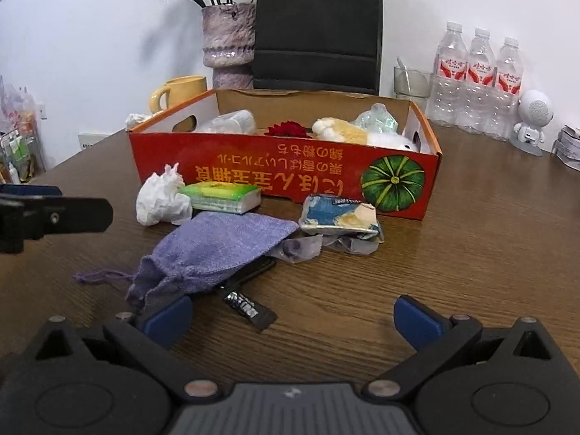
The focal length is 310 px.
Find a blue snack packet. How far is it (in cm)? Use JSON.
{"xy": [337, 214], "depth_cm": 27.0}
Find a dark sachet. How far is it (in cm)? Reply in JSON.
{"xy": [247, 306], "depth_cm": 20.3}
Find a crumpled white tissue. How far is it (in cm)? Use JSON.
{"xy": [161, 199], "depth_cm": 26.7}
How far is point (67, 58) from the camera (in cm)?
93.0
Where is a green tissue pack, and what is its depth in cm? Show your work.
Pixel: (221, 196)
Endpoints: (185, 194), (261, 200)
Size in the image = sqrt((261 - 185)^2 + (200 - 194)^2) = 76 px
True size ≈ 7.3 cm
Depth = focal length * true size / size in the image = 310 * 7.3 / 76 = 29.8 cm
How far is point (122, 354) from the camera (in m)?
0.069
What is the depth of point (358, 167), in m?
0.274
